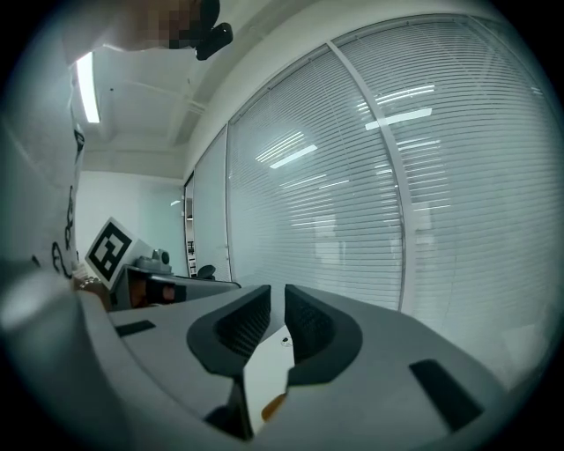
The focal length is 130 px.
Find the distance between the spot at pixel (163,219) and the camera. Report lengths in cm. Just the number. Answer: 214.6
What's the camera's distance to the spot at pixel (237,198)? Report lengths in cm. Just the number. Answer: 92.8
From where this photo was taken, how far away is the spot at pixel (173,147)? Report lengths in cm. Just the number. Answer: 226.1
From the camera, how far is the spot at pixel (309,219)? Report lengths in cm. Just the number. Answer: 55.6
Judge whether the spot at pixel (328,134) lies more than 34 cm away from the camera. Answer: yes
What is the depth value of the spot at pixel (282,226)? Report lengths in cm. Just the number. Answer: 65.5
